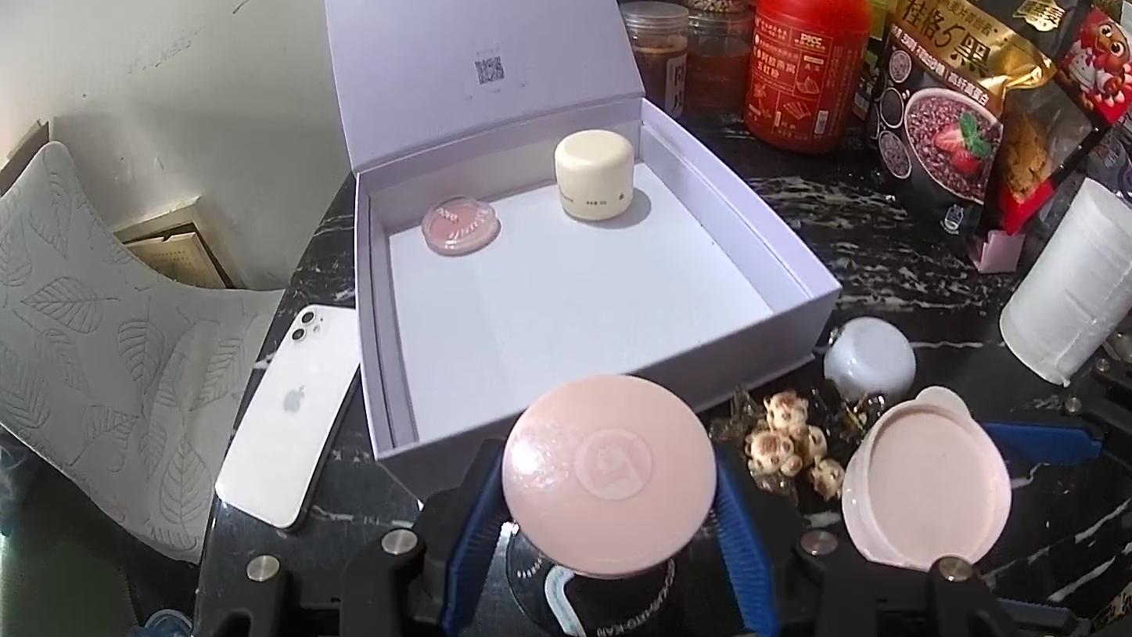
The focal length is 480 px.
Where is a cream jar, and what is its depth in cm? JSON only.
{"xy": [594, 175], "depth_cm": 30.1}
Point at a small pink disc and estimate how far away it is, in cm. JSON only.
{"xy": [461, 227], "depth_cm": 31.6}
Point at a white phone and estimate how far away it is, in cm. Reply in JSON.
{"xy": [286, 412], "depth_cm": 23.0}
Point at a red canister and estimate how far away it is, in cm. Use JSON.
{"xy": [807, 52], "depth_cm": 32.1}
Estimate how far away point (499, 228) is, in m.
0.33
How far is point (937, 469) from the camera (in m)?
0.12
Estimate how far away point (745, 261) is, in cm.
29.2
